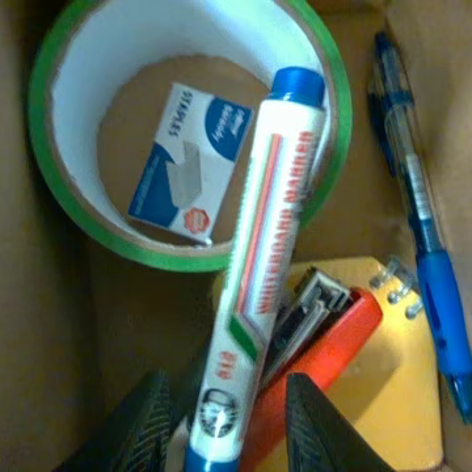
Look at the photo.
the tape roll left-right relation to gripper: left
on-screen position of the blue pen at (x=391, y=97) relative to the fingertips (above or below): above
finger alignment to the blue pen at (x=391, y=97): right: 6.2 cm; up: 5.1 cm
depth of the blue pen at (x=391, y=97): 16.3 cm
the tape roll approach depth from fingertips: 7.2 cm
